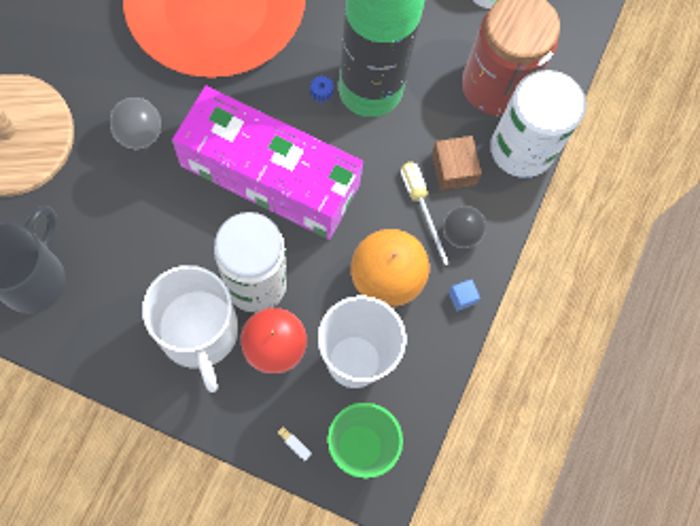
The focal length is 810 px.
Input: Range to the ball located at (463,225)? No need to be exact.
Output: About 88 cm.
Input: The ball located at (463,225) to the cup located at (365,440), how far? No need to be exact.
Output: About 25 cm.
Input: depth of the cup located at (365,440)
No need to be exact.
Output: About 84 cm.
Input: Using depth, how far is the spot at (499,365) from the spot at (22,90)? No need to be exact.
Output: About 110 cm.
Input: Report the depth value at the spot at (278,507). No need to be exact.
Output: About 157 cm.
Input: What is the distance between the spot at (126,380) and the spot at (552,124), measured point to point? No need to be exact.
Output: About 52 cm.
